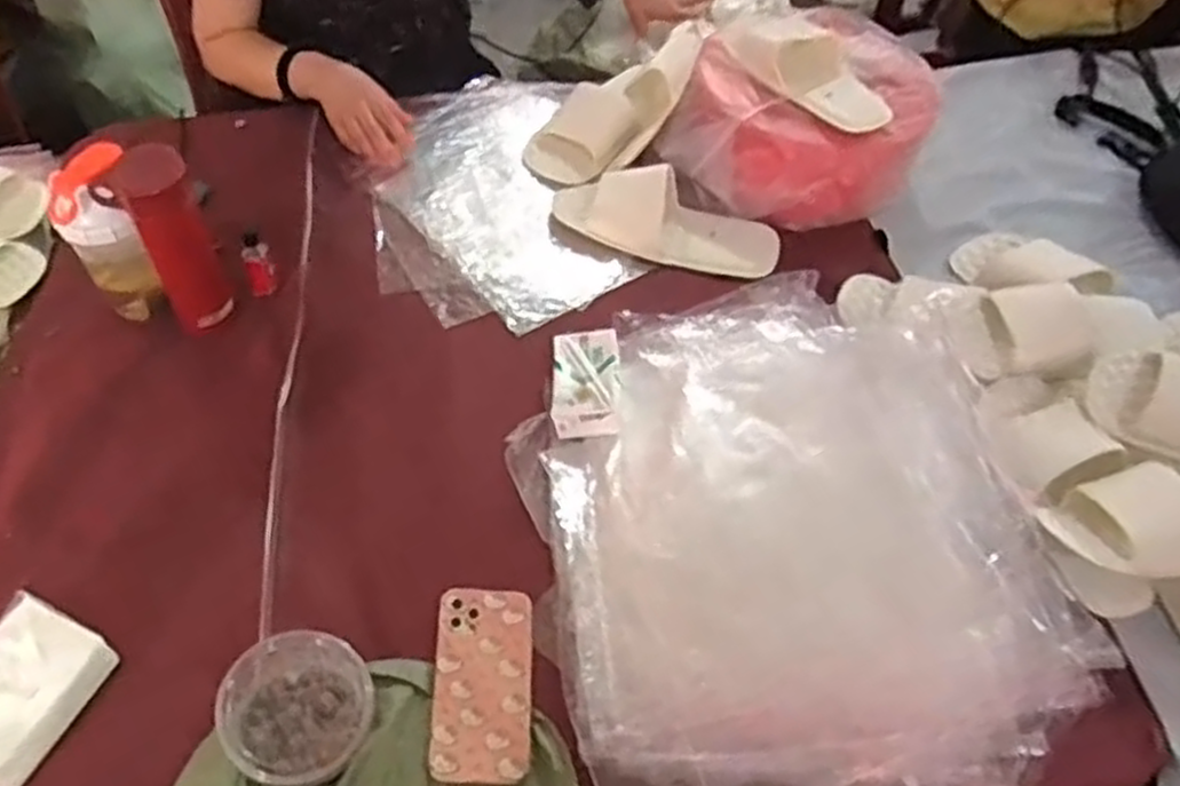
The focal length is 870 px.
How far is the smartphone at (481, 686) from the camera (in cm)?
73.6
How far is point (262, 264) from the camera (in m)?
0.966
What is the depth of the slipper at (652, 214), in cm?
101.8
